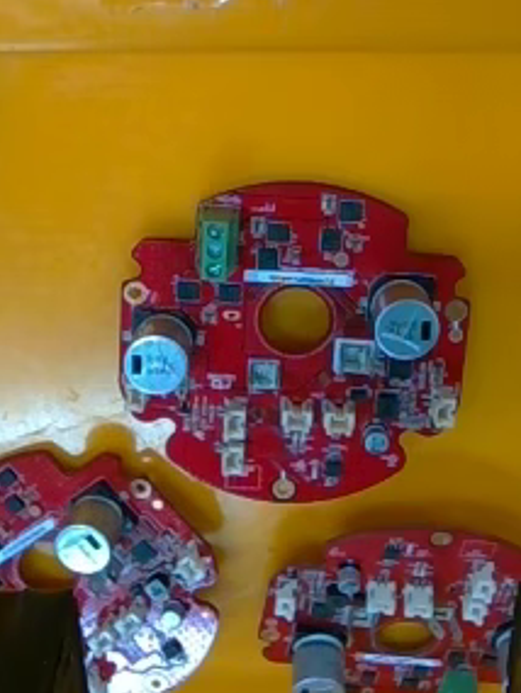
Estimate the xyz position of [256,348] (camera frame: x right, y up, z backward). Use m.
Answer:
(-0.001, 0.000, -0.259)

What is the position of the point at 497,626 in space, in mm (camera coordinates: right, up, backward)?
(73, -84, -308)

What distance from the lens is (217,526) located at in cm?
30.4

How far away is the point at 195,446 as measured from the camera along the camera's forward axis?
0.271 meters

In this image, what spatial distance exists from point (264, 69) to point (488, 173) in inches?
2.48

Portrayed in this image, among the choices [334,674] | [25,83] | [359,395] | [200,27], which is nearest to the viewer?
[200,27]

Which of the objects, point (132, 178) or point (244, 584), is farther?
point (244, 584)

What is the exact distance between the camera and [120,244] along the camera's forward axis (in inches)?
9.98

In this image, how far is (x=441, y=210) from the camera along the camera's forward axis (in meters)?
0.244

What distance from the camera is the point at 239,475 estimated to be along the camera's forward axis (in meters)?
0.268

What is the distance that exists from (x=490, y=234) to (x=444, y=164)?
0.079ft

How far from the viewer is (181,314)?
25.4 centimetres

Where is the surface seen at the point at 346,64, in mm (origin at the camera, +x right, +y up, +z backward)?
(21, 68, -224)

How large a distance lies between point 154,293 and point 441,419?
8.3 cm

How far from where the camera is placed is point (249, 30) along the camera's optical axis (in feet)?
0.518

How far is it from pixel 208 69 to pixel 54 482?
0.133 m

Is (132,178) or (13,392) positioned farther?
(13,392)

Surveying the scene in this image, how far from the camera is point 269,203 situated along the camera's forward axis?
242 millimetres

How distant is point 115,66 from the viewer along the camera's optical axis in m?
0.226

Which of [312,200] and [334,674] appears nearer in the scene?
[312,200]

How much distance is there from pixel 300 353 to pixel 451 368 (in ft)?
0.133

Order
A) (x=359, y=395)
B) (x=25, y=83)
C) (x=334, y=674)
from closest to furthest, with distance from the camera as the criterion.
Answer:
(x=25, y=83) → (x=359, y=395) → (x=334, y=674)

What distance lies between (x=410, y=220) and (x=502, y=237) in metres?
0.025
